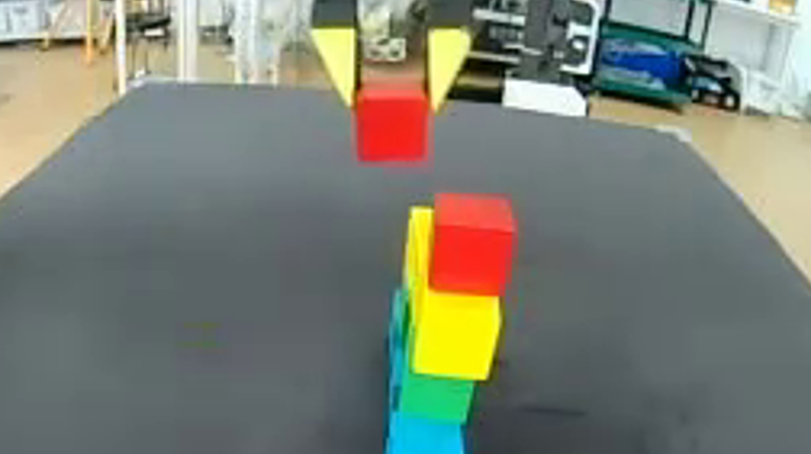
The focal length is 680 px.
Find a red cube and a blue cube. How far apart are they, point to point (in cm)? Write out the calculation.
Red cube: pixel (474, 227), depth ≈ 25.3 cm
Blue cube: pixel (423, 452), depth ≈ 27.6 cm
Difference across the image ≈ 9.2 cm
Depth difference = 27.6 - 25.3 = 2.3 cm
Straight-line distance = sqrt(difference across the image^2 + depth difference^2) = sqrt(9.2^2 + 2.3^2) = 9.5 cm
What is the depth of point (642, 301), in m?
0.449
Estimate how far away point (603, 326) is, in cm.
41.9
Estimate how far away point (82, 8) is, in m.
3.959
